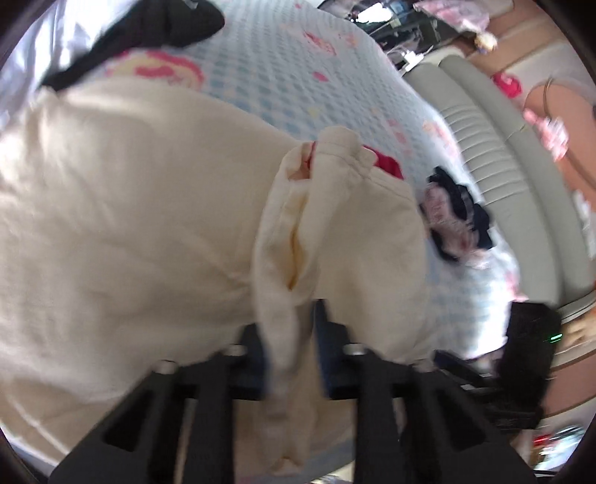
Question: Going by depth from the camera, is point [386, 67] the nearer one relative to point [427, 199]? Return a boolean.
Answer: false

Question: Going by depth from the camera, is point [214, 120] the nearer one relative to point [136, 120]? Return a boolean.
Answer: false

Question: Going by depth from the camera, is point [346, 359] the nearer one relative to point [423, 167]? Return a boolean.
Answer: true

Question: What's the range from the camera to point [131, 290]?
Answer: 8.1 cm

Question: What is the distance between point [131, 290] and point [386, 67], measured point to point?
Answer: 106.7 cm

